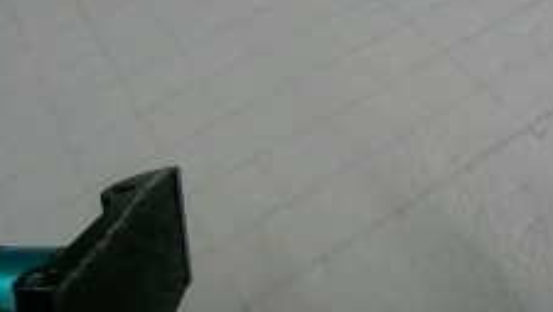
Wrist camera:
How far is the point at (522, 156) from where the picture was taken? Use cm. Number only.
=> 14.4
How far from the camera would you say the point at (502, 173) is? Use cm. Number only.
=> 14.3
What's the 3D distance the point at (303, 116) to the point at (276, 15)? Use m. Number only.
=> 0.050
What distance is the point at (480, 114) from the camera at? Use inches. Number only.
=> 6.1
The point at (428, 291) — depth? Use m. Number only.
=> 0.128
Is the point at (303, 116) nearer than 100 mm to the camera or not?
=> no
